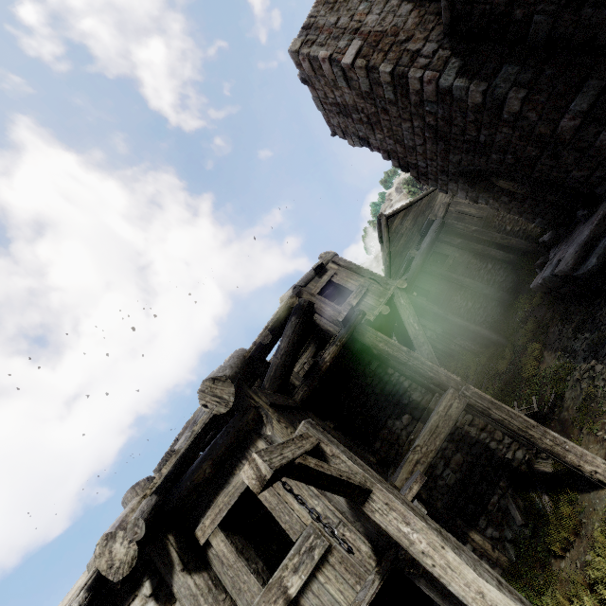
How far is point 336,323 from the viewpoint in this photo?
7.66m

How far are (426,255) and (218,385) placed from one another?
47.0ft

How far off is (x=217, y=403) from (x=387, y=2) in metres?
11.2

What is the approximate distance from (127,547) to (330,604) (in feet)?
8.65

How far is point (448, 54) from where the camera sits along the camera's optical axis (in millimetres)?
7547

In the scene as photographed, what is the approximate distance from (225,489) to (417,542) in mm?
2887

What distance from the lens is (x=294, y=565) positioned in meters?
3.89

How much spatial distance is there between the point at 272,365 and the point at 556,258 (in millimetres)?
9512

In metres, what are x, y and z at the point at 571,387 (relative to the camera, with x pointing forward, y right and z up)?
(7.57, 6.70, -2.12)

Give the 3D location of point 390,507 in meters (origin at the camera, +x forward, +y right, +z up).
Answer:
(2.83, 0.82, -1.91)

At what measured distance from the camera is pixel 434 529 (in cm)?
272

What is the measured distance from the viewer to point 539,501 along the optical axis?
6.55 m

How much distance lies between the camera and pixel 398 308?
31.9ft

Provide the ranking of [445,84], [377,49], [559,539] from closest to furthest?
[559,539] → [445,84] → [377,49]

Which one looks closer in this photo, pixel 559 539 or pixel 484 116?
pixel 559 539

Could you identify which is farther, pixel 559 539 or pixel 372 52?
pixel 372 52

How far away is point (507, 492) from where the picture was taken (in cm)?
719

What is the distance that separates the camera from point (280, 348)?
760cm

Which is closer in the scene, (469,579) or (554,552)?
(469,579)

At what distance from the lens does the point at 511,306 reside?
15.4 m

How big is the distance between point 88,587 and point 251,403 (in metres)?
3.14

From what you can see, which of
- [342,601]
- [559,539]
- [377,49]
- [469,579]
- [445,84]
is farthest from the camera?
[377,49]

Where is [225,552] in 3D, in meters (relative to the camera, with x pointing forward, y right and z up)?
(4.25, -1.08, -3.50)
